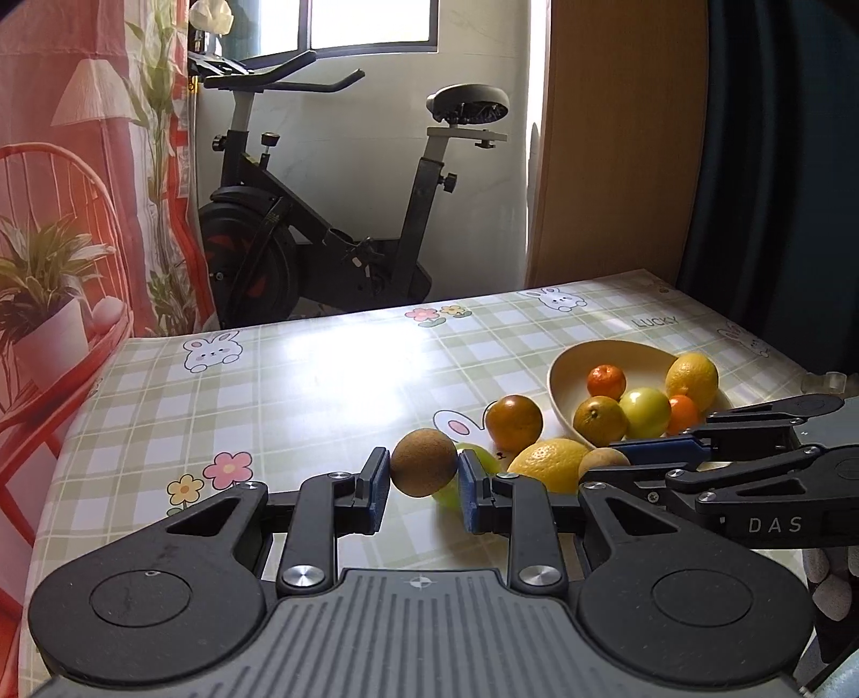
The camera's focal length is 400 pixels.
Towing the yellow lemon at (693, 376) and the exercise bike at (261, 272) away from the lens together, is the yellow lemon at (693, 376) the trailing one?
yes
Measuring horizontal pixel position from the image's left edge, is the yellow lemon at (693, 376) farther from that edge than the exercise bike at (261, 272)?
yes
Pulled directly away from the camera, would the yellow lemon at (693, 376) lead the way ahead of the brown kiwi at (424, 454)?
yes
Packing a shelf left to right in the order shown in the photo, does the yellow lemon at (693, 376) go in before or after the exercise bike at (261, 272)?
after
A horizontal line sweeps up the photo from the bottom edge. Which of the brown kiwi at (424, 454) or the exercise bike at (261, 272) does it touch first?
the brown kiwi
